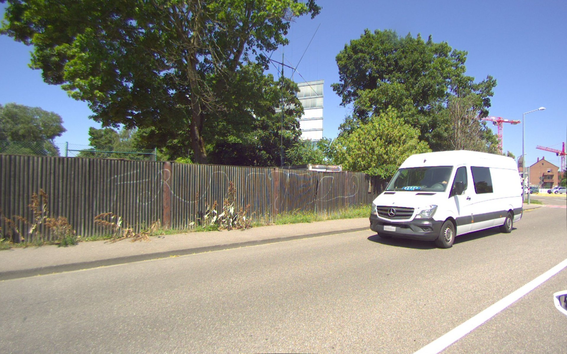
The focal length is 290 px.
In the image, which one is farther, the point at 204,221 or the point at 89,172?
the point at 204,221

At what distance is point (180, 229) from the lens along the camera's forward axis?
8766 mm

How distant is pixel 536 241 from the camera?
25.7ft

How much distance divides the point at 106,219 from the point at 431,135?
1070 inches

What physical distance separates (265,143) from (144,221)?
23488 millimetres

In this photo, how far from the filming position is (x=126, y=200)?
8.19 meters

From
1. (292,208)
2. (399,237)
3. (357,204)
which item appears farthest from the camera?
(357,204)

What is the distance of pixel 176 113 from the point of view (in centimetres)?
1634

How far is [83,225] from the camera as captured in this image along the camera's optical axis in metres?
7.58

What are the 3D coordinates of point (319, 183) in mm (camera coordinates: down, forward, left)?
(170, 12541, -1473)

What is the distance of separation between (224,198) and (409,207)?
534 centimetres

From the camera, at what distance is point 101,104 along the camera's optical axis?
15.4 m

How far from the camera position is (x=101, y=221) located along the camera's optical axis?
291 inches

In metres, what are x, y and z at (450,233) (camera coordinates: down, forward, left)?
(1.34, 7.47, -4.24)

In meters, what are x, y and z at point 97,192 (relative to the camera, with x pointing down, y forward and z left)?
(0.35, 7.78, 5.04)

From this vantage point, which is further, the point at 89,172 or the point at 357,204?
the point at 357,204

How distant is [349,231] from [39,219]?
839cm

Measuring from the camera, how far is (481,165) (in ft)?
29.6

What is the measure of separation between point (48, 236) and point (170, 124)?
9.74m

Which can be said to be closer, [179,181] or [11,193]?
[11,193]

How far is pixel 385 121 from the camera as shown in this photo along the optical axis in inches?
753

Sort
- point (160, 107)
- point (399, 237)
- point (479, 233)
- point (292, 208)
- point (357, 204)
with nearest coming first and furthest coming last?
point (399, 237) < point (479, 233) < point (292, 208) < point (357, 204) < point (160, 107)

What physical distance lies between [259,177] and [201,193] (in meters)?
2.26
